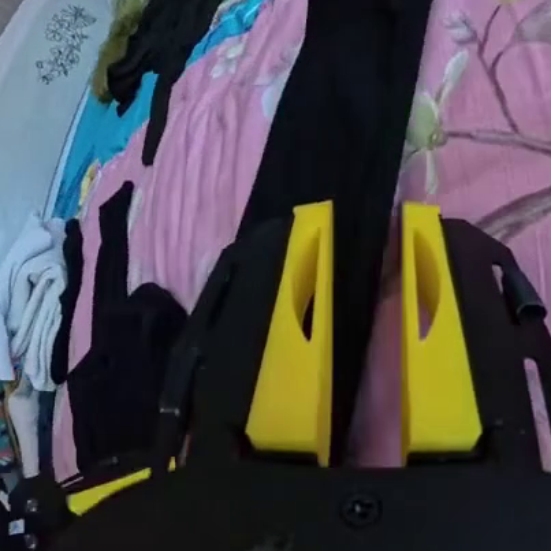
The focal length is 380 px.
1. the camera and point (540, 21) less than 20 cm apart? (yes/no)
yes
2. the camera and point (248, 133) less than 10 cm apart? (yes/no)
no
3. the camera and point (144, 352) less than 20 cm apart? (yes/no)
no
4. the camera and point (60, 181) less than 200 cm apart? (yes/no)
yes
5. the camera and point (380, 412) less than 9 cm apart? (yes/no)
no
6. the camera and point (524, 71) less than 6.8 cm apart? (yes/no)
no
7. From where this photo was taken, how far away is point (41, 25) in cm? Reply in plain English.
Depth: 135.9 cm.
